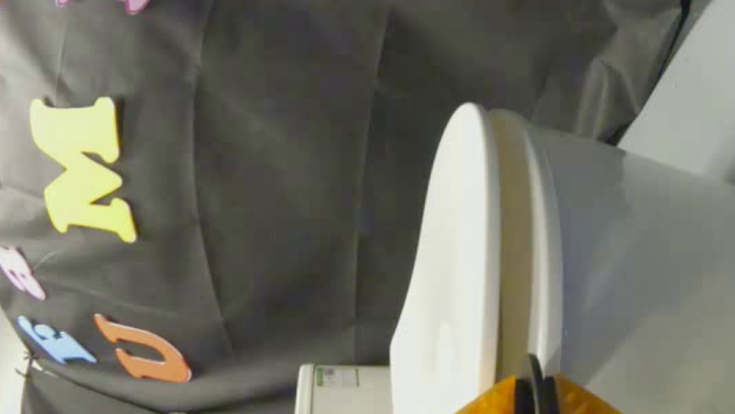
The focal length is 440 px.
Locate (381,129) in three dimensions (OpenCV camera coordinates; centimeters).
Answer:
(2.6, -19.1, 95.0)

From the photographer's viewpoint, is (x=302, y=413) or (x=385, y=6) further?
(x=385, y=6)

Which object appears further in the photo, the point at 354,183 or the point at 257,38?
the point at 354,183

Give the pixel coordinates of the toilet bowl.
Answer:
(691, 279)

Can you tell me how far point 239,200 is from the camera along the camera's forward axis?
1.02m

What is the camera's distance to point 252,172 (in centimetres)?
99.1

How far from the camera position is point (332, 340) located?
125.9 centimetres

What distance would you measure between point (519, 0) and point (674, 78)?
36.8 cm

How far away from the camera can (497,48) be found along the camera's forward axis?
0.82 meters

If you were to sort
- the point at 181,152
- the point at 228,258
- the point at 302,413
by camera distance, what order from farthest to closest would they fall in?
1. the point at 228,258
2. the point at 181,152
3. the point at 302,413

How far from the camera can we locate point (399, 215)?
1057 mm

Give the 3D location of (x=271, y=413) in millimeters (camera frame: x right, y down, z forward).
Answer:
(-423, 816, 1403)

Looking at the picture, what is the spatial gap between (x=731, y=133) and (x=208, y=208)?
1096 mm

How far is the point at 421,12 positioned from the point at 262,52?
339 mm

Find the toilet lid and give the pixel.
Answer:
[452, 279]

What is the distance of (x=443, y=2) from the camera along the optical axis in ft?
2.56

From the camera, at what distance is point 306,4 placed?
0.81 m

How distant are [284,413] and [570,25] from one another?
1.60m

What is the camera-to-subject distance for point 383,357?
1303 millimetres
